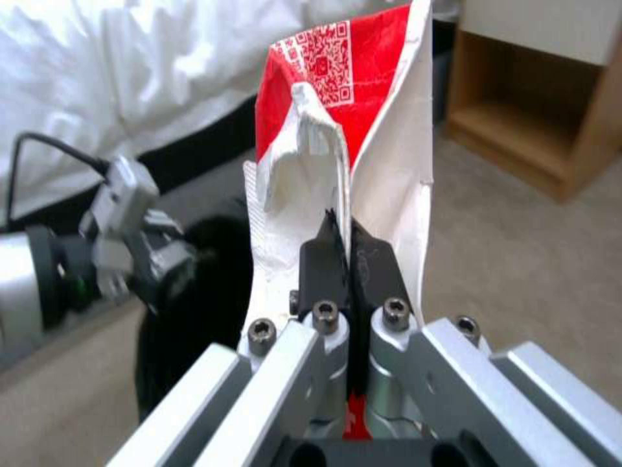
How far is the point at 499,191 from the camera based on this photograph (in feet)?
3.011

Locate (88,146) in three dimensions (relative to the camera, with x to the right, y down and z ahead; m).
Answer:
(-0.414, -0.123, 0.576)

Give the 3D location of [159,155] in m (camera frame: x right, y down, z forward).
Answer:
(-0.344, -0.135, 0.704)

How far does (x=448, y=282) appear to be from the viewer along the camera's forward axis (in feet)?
2.432

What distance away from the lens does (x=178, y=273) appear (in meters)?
0.321

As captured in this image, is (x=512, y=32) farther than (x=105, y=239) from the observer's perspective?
Yes

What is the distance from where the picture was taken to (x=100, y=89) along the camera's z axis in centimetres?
55.2

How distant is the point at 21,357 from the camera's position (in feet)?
2.417

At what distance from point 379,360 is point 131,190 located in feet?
0.849

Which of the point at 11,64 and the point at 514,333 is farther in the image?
the point at 514,333

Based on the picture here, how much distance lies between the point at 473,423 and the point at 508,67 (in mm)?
1281

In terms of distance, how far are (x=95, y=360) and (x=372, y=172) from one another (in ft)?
2.713

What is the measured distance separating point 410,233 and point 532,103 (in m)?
1.177

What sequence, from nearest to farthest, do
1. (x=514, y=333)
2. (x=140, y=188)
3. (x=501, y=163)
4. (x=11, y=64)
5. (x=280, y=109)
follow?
(x=280, y=109) < (x=140, y=188) < (x=11, y=64) < (x=514, y=333) < (x=501, y=163)

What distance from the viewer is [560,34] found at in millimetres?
740

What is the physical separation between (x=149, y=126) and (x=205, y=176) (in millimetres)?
170

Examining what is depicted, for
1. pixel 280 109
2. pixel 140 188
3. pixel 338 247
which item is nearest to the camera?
pixel 338 247

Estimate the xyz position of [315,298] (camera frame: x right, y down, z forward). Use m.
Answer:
(0.001, 0.015, 0.100)

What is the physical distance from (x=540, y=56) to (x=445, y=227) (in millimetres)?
585

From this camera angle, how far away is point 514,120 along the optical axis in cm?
101.4

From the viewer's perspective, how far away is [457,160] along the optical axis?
1.032 meters

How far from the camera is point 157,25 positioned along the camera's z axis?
1.836 ft

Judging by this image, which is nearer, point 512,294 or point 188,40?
point 188,40
